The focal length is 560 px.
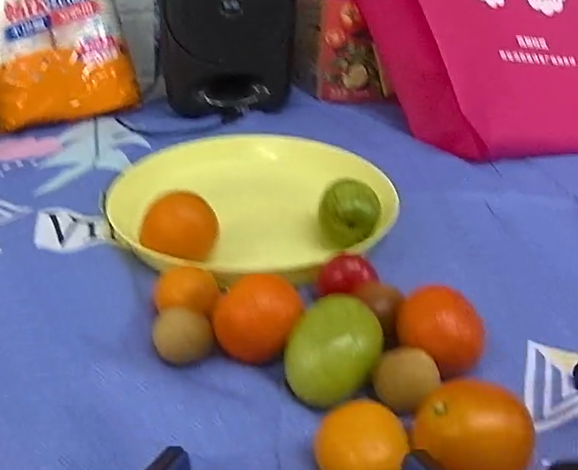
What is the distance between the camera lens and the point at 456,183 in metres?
0.421

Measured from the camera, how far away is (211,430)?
0.647 feet

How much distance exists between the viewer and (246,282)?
0.236m

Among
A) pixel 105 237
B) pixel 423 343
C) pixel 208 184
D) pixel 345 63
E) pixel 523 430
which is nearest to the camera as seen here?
pixel 523 430

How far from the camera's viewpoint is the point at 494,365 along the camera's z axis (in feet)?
0.769

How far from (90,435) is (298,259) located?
6.13 inches

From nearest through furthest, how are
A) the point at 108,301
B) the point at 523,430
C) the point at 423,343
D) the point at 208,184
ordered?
the point at 523,430 < the point at 423,343 < the point at 108,301 < the point at 208,184

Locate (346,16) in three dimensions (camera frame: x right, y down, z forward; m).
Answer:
(0.055, -0.219, 0.524)

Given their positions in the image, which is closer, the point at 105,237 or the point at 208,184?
the point at 105,237

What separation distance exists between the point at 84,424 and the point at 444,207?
28.1 centimetres

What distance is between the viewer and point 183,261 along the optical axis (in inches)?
11.33

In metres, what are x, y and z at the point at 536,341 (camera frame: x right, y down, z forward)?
(0.122, 0.049, 0.251)

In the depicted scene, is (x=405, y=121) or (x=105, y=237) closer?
(x=105, y=237)

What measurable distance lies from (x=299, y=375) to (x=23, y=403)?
114 mm

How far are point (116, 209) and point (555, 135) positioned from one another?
40.6cm

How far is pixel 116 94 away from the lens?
0.511 metres

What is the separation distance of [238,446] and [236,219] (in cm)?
17.9

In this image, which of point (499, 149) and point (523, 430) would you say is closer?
point (523, 430)

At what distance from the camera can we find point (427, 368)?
0.680ft

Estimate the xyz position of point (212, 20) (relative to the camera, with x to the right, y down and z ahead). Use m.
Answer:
(-0.068, -0.197, 0.479)

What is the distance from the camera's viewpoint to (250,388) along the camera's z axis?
0.220 m

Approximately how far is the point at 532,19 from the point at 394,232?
0.336m

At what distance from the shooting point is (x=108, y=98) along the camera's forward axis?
1.668 feet
